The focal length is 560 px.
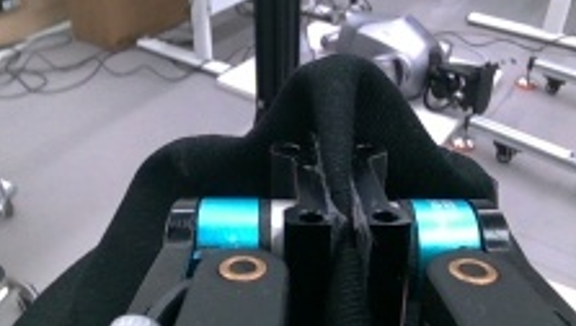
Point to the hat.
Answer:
[342, 117]

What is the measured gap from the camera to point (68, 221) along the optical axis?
149.5 centimetres

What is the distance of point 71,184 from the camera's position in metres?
1.61

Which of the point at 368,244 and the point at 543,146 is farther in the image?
the point at 543,146

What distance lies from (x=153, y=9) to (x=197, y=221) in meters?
2.45

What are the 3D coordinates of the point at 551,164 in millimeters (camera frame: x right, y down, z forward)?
(772, 3, 1669)

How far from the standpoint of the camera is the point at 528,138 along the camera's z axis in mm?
1711

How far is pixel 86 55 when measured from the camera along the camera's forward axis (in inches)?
90.03

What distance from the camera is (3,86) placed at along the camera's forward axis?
6.790ft

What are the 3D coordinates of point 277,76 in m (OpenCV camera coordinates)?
(-0.026, -0.208, 1.341)

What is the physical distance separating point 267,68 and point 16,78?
1.27 m

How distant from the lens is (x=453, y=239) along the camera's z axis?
0.281 feet

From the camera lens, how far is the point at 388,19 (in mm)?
1936

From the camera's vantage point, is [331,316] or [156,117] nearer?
[331,316]

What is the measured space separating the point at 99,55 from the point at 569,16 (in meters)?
2.16

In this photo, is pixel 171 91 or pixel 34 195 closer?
pixel 34 195

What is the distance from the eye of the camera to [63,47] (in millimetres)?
2342

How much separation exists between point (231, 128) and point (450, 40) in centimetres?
117.1
